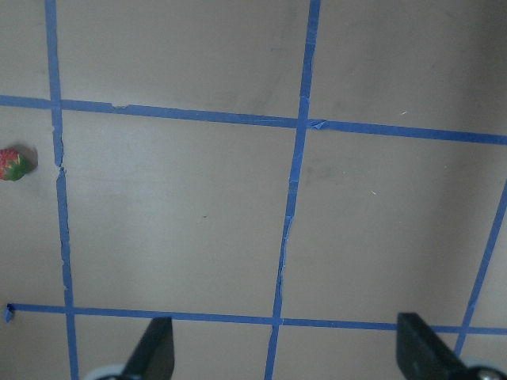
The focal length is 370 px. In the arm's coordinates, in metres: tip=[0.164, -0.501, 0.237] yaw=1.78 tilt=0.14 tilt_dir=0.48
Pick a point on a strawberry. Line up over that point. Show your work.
Strawberry: pixel (14, 165)
Spot straight below the gripper: (259, 192)
Gap right in the picture ≈ -0.235 m
Gap up in the picture ≈ 0.040 m
Picture right, in the arm's axes = (cos(yaw), sin(yaw)) = (cos(1.78), sin(1.78)) = (-0.208, 0.978)
Picture up, in the arm's axes = (-sin(yaw), cos(yaw)) = (-0.978, -0.208)
Move = gap right · picture right + gap up · picture up = -0.235 · (-0.208, 0.978) + 0.040 · (-0.978, -0.208) = (0.010, -0.238) m
Target = tip + move = (0.164, -0.501) + (0.010, -0.238) = (0.174, -0.739) m
Length of the move = √(0.010² + (-0.238)²) = 0.238 m
Lined up to begin with (within 0.02 m)? 0.238 ≥ 0.02, so no
